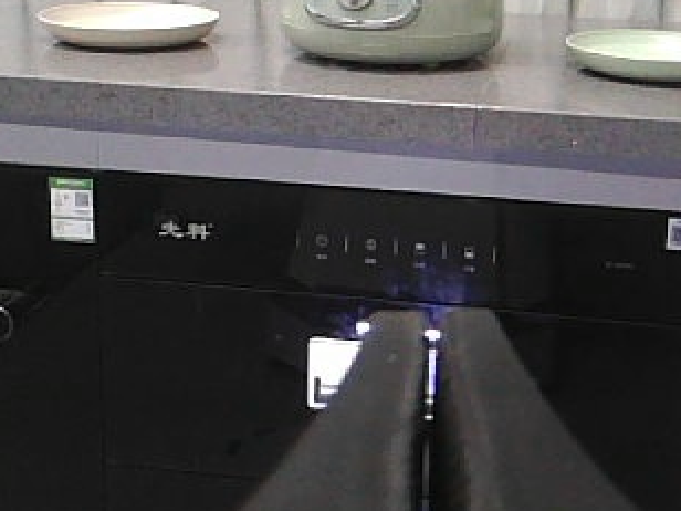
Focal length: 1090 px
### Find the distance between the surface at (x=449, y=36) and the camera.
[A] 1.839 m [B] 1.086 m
B

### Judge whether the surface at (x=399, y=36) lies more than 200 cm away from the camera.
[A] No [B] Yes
A

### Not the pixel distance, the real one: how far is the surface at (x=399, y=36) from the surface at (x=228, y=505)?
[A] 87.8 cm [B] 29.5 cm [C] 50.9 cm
C

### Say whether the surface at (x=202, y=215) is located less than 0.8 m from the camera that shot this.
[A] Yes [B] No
B

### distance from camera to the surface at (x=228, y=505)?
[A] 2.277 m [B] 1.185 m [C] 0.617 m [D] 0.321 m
B

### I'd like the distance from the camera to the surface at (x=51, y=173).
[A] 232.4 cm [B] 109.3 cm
B

